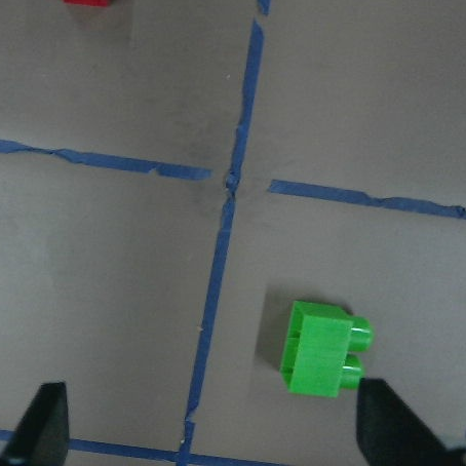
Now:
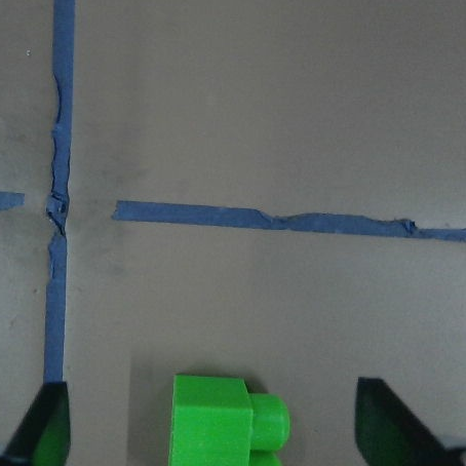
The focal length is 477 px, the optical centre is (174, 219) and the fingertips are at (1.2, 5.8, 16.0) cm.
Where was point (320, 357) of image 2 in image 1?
[393, 296]
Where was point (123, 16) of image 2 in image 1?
[292, 58]
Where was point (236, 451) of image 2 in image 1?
[339, 347]
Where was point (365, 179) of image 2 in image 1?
[437, 177]
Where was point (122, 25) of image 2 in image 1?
[290, 63]
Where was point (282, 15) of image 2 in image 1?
[394, 65]
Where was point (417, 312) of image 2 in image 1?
[459, 270]
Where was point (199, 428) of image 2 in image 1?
[318, 332]
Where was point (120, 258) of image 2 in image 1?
[268, 218]
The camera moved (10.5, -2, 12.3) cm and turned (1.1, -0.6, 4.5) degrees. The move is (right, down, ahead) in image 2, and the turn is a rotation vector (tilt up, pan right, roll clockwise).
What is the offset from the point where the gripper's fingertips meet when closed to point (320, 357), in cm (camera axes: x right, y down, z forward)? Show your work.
Same point in image 1: (393, 296)
Lens distortion: small
With the camera's turn undone = (393, 296) rotated by (-1.1, 0.6, -4.5) degrees = (406, 288)
Parallax in x = 406 − 320 = 86 px
Pixels from centre = 406 − 174 = 232 px
Depth = (focal length × move right − pixels from centre × move ahead) ÷ parallax = (477 × 10.5 − 232 × 12.3) ÷ 86 = (5008.5 − 2853.6) ÷ 86 = 2154.9 ÷ 86 = 25.1 cm
Right of the camera = (x − centre x) × depth ÷ focal length = (320 − 174) × 25.1 ÷ 477 = 7.7 cm
Down from the camera = (y − centre y) × depth ÷ focal length = (357 − 219) × 25.1 ÷ 477 = 7.3 cm
Offset = (right, down, depth) − fingertips = (7.7, 7.3, 25.1) − (1.2, 5.8, 16.0) = (6.5, 1.5, 9.1) cm
If I closed now, would that point be between the fingertips? no
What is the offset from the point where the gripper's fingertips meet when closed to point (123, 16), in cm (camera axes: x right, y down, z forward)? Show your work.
Same point in image 1: (292, 58)
Lens distortion: small
With the camera's turn undone = (292, 58) rotated by (-1.1, 0.6, -4.5) degrees = (284, 59)
Parallax in x = 284 − 123 = 161 px
Pixels from centre = 284 − 174 = 110 px
Depth = (focal length × move right − pixels from centre × move ahead) ÷ parallax = (477 × 10.5 − 110 × 12.3) ÷ 161 = (5008.5 − 1353) ÷ 161 = 3655.5 ÷ 161 = 22.7 cm
Right of the camera = (x − centre x) × depth ÷ focal length = (123 − 174) × 22.7 ÷ 477 = -2.4 cm
Down from the camera = (y − centre y) × depth ÷ focal length = (16 − 219) × 22.7 ÷ 477 = -9.7 cm
Offset = (right, down, depth) − fingertips = (-2.4, -9.7, 22.7) − (1.2, 5.8, 16.0) = (-3.6, -15.5, 6.7) cm
If I closed now, would that point be between the fingertips? no
